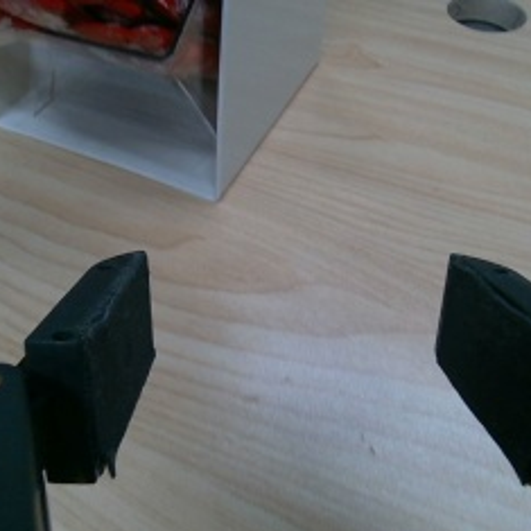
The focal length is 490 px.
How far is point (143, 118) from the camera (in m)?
0.26
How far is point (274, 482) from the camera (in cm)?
15.4
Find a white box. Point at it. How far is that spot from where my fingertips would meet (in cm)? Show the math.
Where the fingertips would meet: at (293, 299), depth ≈ 11.2 cm
White box: at (116, 111), depth ≈ 26.0 cm
Forward = object depth - fingertip depth = 26.0 - 11.2 = 14.8 cm
Right of the fingertips ≈ -8.2 cm
Down from the fingertips ≈ -9.1 cm
Straight-line distance = √(forward² + right² + down²) = √(14.8² + (-8.2)² + (-9.1)²) = 19.2 cm
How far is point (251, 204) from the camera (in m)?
0.22
